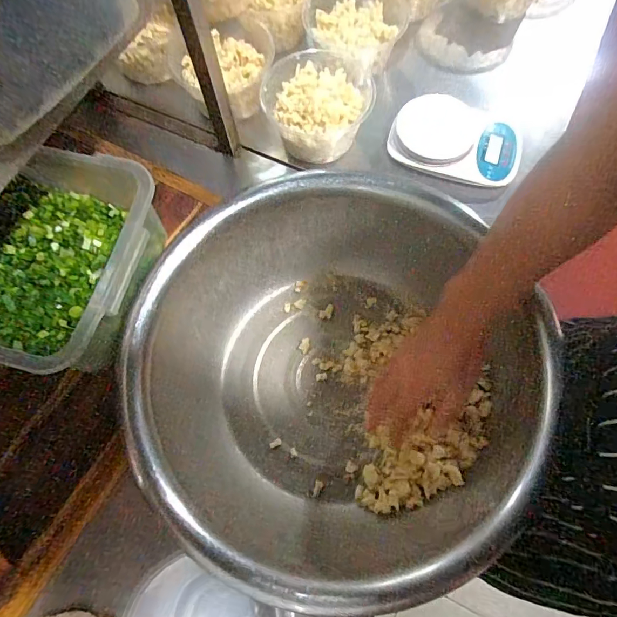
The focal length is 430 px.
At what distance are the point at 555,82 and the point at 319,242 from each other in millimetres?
722

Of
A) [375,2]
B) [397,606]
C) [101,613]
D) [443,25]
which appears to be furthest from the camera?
[443,25]

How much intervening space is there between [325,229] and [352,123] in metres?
0.19

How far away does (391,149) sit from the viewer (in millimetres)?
689

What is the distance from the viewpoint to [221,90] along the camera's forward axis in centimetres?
61.7

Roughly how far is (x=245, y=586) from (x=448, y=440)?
267mm

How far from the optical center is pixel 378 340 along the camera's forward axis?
0.58m

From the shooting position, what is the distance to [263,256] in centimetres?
58.9

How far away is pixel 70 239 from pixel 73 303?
8.3cm

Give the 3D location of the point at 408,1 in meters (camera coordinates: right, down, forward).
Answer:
(0.182, -0.555, 0.785)

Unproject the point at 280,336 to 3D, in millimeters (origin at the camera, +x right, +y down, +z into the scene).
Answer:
(-38, 39, 599)

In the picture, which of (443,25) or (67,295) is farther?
(443,25)

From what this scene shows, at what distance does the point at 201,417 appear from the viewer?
0.55 metres

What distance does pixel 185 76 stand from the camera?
72.7cm

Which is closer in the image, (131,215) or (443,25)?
(131,215)

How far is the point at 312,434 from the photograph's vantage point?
1.816 feet

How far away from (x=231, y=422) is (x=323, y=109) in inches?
18.72

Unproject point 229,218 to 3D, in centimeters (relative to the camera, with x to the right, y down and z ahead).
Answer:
(-9.7, -11.0, 52.9)

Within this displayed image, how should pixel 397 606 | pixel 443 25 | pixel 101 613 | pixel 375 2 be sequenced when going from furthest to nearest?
pixel 443 25, pixel 375 2, pixel 101 613, pixel 397 606

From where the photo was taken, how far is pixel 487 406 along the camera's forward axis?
0.50 m

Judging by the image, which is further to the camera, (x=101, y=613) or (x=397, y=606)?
(x=101, y=613)

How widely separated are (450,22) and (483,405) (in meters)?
0.76

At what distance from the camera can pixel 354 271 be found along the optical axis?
0.62 meters
